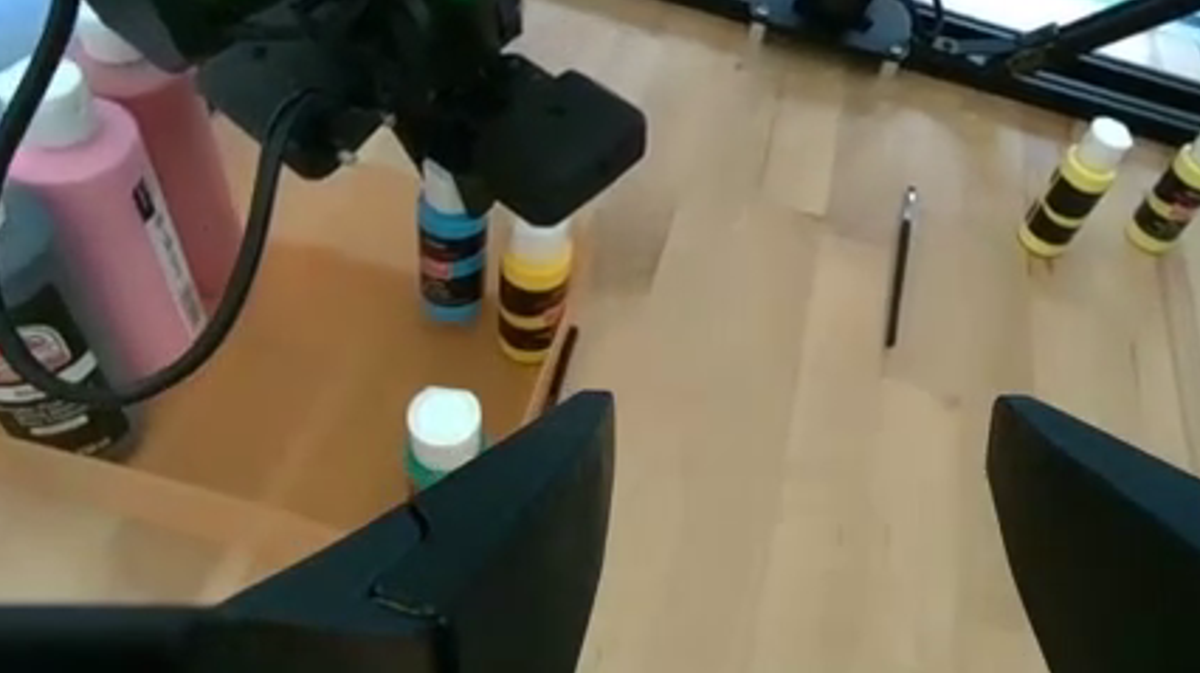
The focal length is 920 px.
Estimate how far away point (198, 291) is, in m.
0.460
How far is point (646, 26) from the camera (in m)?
0.695
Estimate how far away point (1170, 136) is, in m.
0.727
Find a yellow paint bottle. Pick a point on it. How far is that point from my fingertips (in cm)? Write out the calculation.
Where the fingertips would meet: at (799, 433), depth ≈ 11.0 cm
Yellow paint bottle: at (1085, 175), depth ≈ 56.5 cm
Forward = object depth − fingertip depth = 56.5 − 11.0 = 45.5 cm
Right of the fingertips ≈ 22.0 cm
Down from the fingertips ≈ -8.0 cm
Total distance = √(forward² + right² + down²) = √(45.5² + 22.0² + (-8.0)²) = 51.2 cm
